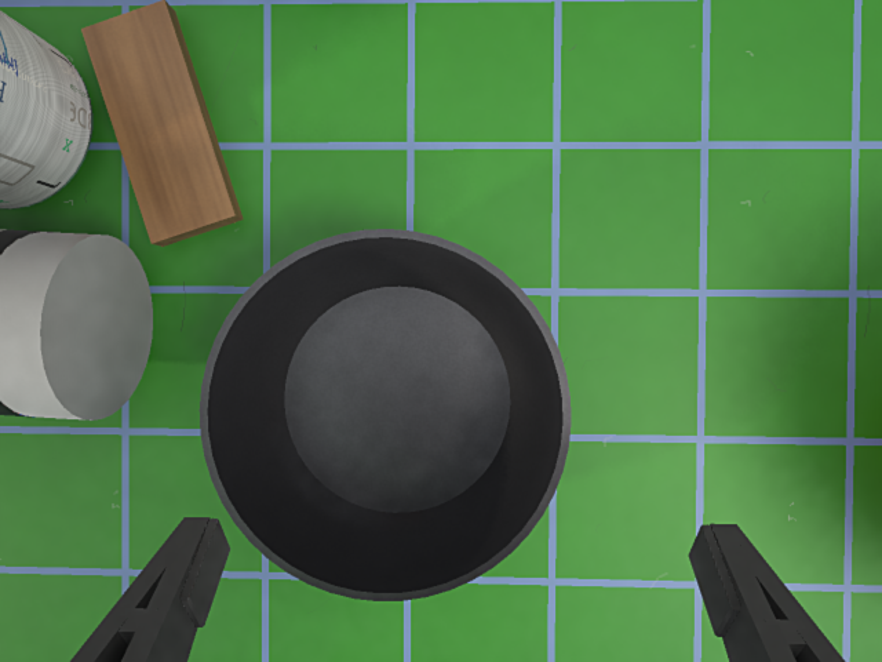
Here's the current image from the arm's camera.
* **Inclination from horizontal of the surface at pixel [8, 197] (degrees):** 90
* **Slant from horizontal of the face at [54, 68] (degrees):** 89
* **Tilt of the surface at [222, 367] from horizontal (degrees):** 87
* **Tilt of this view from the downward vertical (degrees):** 2
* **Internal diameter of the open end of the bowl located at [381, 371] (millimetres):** 86
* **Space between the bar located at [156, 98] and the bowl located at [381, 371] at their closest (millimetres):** 33
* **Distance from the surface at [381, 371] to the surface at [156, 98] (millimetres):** 105
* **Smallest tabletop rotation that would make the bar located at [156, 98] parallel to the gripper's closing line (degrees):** 72
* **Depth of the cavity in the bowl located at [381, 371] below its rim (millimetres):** 30
